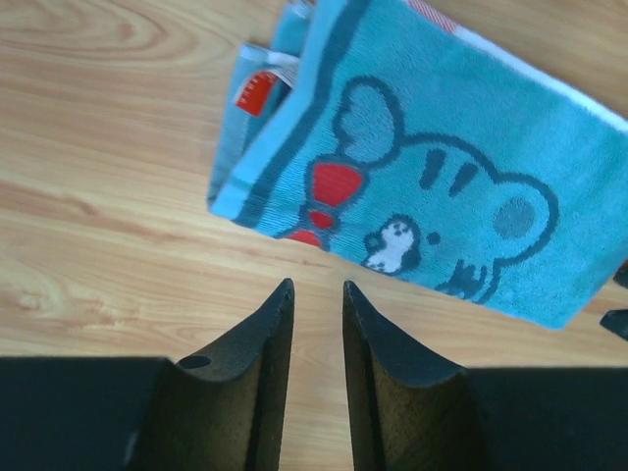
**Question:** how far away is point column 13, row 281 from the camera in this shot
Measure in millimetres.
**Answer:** 277

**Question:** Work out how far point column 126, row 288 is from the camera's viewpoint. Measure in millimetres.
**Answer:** 279

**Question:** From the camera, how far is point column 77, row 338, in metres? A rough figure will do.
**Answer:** 0.30

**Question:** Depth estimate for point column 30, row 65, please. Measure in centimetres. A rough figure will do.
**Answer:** 21

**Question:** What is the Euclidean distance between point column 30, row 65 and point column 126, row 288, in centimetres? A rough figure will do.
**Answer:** 15

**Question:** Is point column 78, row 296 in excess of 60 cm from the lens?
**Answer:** nope

